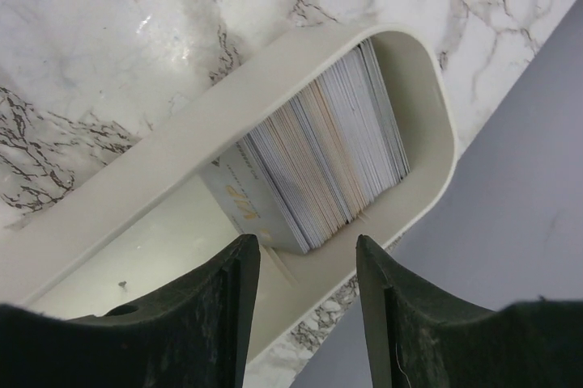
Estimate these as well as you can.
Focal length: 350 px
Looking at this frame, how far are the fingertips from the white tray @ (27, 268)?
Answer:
My estimate: 112 millimetres.
